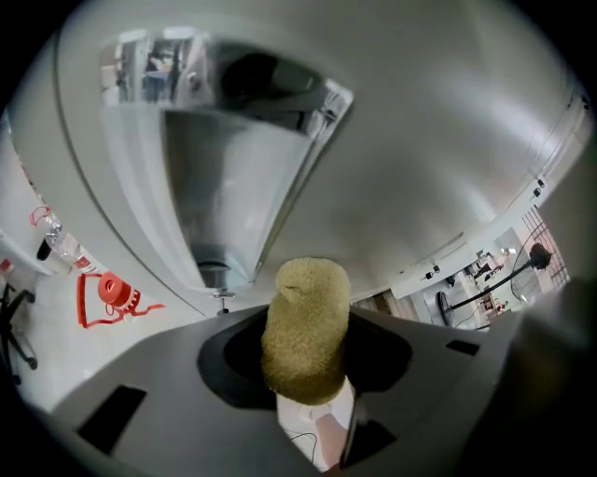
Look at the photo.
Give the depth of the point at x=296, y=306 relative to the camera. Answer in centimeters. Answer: 7.8 cm.
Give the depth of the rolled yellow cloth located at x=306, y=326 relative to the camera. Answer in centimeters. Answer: 7.2 cm.
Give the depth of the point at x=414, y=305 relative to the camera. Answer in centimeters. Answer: 92.3 cm.
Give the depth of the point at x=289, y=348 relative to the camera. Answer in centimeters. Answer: 6.8 cm.
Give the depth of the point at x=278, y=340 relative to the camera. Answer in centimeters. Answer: 7.0 cm.
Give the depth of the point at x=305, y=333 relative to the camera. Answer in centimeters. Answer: 7.1 cm.
